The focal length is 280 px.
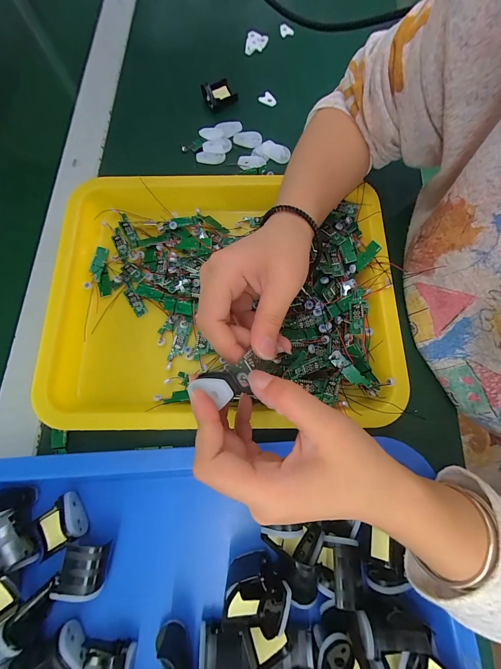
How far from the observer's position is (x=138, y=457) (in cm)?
22.5

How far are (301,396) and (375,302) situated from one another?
16.9 cm

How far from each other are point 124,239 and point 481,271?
0.340 meters

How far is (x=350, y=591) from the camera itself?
7.65 inches

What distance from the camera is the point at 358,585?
22.1cm

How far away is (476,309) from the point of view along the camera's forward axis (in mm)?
229

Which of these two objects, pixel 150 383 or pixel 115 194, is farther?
pixel 115 194

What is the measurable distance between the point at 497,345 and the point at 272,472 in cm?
20.5

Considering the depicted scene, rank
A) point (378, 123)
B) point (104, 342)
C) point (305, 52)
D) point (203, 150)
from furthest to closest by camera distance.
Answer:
point (305, 52) > point (203, 150) > point (104, 342) > point (378, 123)

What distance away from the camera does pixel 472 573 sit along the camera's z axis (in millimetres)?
161

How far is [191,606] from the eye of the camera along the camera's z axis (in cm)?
23.3

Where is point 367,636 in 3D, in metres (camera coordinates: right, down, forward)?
(0.082, 0.211, 0.196)

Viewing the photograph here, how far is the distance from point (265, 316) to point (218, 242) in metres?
0.162

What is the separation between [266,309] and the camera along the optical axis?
0.568 ft

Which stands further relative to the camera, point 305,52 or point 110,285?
point 305,52

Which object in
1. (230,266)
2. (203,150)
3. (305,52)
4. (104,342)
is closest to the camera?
(230,266)

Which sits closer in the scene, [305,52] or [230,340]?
[230,340]

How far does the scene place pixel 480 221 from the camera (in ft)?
0.658

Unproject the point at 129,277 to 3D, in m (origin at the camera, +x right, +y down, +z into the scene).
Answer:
(-0.129, -0.061, 0.299)

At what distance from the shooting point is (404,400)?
0.240 metres

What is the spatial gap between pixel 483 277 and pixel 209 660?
35.3cm

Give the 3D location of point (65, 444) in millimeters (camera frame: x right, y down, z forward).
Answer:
(-174, 104, 263)

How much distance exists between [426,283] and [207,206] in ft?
0.800
